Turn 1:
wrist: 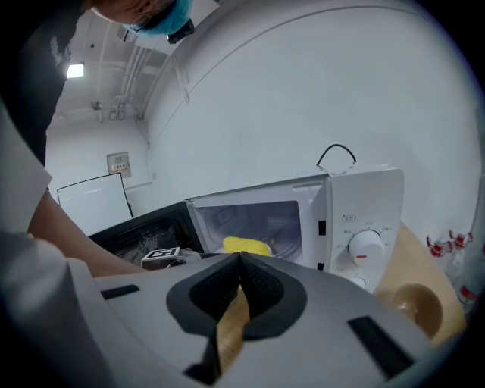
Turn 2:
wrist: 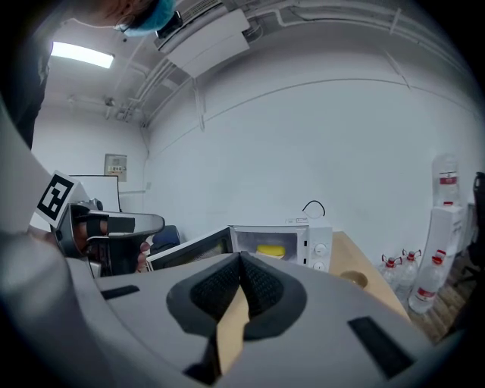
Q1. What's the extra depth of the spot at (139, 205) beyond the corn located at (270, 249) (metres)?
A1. 1.118 m

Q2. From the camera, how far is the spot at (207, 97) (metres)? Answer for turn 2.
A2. 1.156 m

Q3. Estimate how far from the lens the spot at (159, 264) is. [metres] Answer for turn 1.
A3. 0.154 m

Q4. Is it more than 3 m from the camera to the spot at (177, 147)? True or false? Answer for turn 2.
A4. False

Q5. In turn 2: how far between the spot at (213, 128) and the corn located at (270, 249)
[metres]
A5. 1.238 m

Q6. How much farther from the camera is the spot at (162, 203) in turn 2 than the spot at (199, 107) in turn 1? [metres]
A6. 0.722 m

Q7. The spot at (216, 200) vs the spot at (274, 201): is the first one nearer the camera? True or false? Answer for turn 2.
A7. False

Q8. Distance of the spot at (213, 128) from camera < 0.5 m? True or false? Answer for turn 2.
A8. False

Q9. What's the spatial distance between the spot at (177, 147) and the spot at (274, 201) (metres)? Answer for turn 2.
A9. 1.410 m

